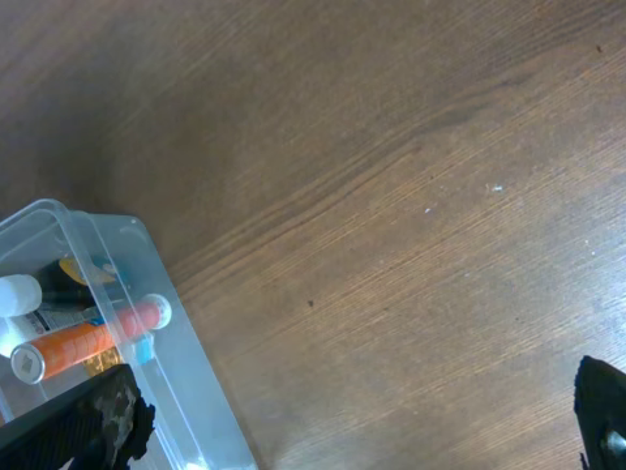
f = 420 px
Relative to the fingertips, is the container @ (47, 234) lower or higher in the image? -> In the image, the container @ (47, 234) appears higher than the fingertips.
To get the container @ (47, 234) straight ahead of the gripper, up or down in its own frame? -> To aim directly at the container @ (47, 234), the end effector must shift, in its own frame, down.
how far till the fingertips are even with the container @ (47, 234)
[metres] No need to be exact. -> The remaining forward travel before the fingers are even with the container @ (47, 234) is 0.24 m.
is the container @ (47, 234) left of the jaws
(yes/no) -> yes
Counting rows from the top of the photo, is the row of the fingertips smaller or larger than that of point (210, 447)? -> The row number is smaller for the fingertips.
